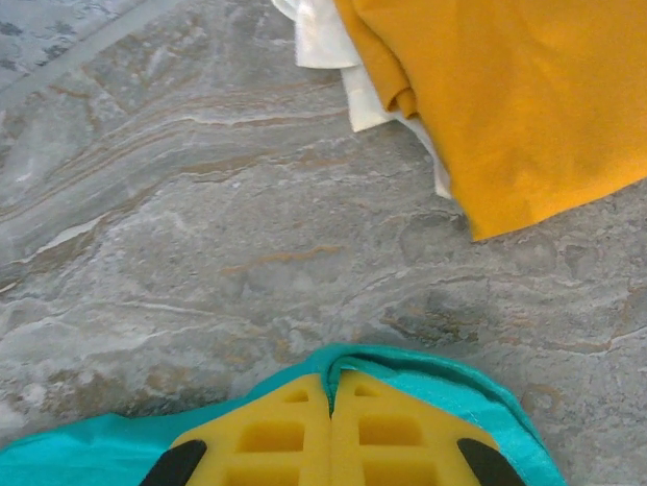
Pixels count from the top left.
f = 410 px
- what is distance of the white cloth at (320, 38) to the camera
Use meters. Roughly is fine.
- About 0.19 meters.
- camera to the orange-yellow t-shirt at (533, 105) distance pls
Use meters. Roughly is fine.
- About 0.14 meters.
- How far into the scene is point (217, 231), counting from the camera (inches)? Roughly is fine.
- About 8 inches.
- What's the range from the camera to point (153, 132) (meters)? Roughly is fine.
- About 0.24 meters.
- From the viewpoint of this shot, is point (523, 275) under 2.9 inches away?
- No.
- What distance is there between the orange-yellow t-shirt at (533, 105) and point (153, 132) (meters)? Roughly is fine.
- About 0.20 meters.
